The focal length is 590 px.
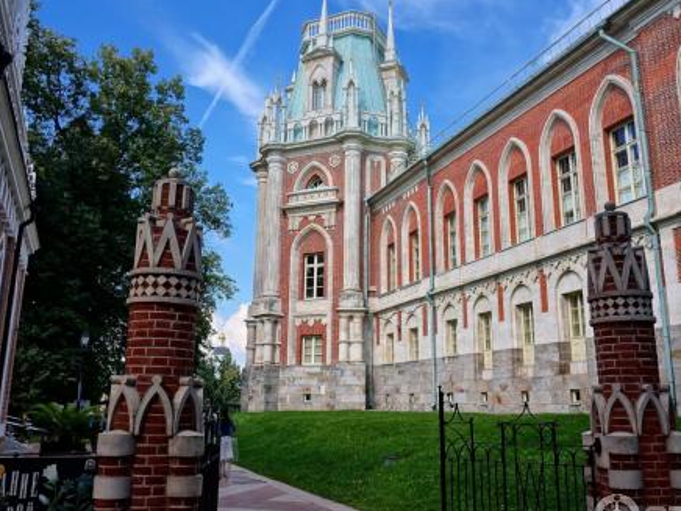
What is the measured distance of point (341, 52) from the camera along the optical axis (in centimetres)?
3668

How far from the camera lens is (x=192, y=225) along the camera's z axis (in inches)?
210

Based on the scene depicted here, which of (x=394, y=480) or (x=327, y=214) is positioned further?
(x=327, y=214)

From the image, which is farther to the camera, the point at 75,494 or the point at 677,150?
the point at 677,150

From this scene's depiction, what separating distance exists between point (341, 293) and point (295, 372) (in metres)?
4.71

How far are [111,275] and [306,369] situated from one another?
1108cm

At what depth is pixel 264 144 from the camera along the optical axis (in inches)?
1352

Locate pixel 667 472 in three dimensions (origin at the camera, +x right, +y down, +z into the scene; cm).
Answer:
(315, 209, 565)

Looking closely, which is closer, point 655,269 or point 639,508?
point 639,508

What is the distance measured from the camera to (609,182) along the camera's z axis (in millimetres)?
17089

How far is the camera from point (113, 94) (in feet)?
85.0

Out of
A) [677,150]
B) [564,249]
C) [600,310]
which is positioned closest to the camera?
[600,310]

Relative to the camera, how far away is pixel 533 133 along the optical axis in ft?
66.3

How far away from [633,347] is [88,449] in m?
12.5

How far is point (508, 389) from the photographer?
66.2ft

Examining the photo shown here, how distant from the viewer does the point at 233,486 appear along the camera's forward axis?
13142 mm

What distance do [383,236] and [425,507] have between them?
71.1ft

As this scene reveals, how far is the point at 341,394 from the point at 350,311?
4108 millimetres

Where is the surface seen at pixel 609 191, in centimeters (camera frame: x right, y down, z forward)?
(784, -186, 1702)

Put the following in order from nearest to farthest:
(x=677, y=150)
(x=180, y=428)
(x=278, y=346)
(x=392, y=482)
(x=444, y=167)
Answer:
(x=180, y=428), (x=392, y=482), (x=677, y=150), (x=444, y=167), (x=278, y=346)

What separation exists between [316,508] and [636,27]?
14742 mm

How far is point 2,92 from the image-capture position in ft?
35.7

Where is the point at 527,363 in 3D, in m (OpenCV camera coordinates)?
(6.26, 3.60, 19.75)
